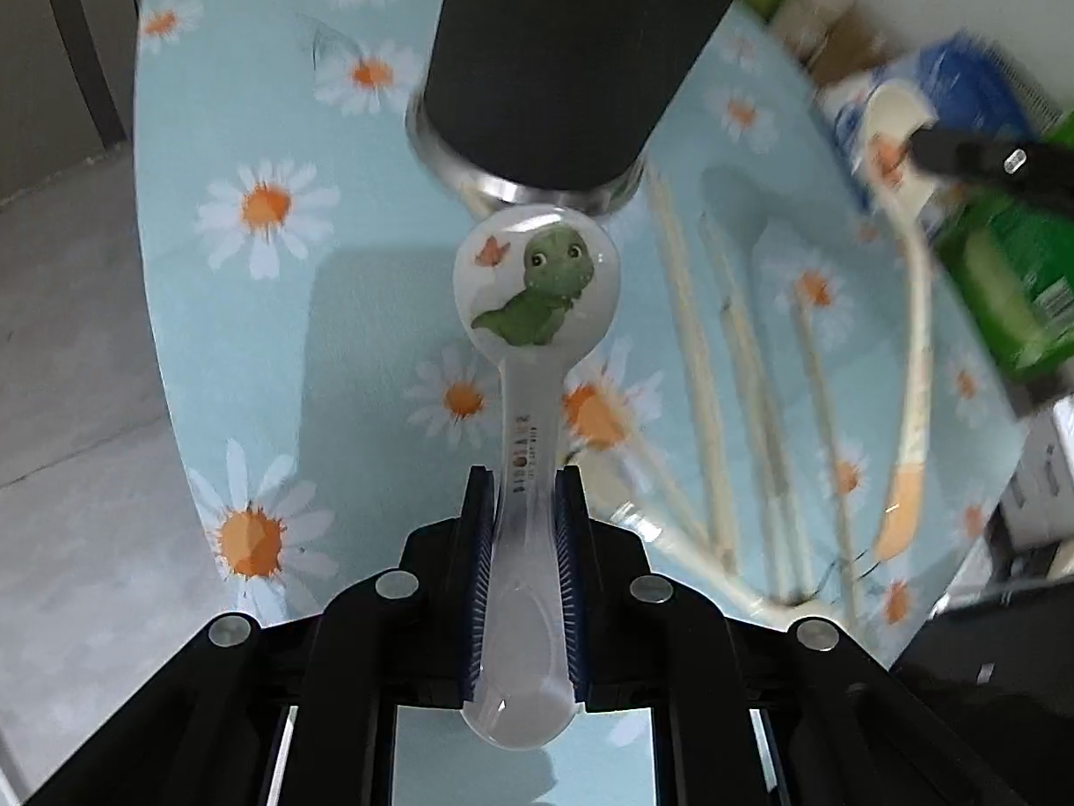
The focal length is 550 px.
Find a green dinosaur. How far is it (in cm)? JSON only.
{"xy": [557, 254], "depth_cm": 10.7}
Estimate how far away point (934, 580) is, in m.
0.216
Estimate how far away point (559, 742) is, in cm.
15.1
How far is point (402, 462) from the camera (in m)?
0.179
